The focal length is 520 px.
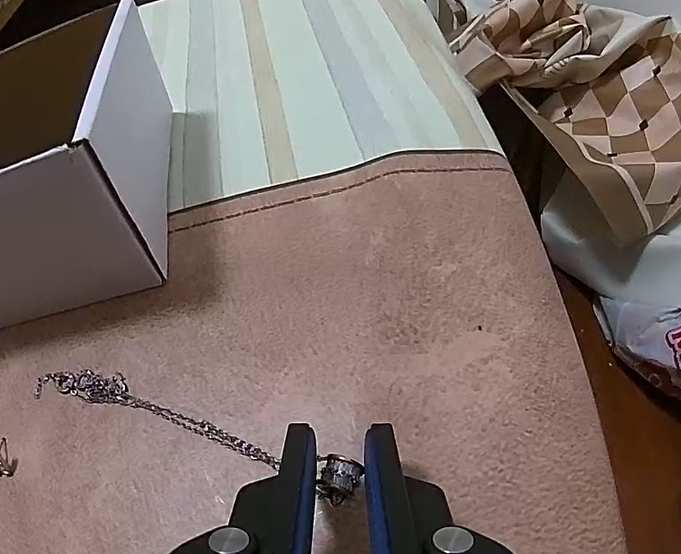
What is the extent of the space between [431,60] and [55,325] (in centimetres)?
22.7

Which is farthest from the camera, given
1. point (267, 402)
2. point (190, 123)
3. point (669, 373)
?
point (669, 373)

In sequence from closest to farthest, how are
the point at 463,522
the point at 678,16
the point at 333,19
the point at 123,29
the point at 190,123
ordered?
the point at 463,522, the point at 123,29, the point at 190,123, the point at 333,19, the point at 678,16

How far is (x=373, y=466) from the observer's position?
9.8 centimetres

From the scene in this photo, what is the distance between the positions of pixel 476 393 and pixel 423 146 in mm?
115

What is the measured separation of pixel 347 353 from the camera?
16.5cm

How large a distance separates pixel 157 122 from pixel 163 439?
0.142 metres

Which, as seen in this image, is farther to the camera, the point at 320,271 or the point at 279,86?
the point at 279,86

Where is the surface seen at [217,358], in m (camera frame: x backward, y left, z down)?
(-0.168, 0.041, 0.027)

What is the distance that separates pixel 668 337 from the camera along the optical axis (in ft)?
1.616

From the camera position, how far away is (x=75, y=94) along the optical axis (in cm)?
23.3

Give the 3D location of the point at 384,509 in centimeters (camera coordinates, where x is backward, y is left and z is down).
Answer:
(-8.3, -0.8, 4.0)

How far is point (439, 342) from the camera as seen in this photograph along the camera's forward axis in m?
0.164

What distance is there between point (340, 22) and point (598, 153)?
37.4 cm

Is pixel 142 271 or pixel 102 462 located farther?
pixel 142 271

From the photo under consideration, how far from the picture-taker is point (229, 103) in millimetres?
257

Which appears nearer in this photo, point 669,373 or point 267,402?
point 267,402

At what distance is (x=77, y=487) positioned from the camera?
144mm

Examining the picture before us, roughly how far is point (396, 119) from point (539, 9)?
0.509m

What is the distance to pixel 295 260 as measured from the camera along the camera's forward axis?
0.622 feet

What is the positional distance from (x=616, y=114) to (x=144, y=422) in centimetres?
66.0

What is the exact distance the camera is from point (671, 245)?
20.26 inches

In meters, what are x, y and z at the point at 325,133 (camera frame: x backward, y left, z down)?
(-0.233, 0.007, -0.066)
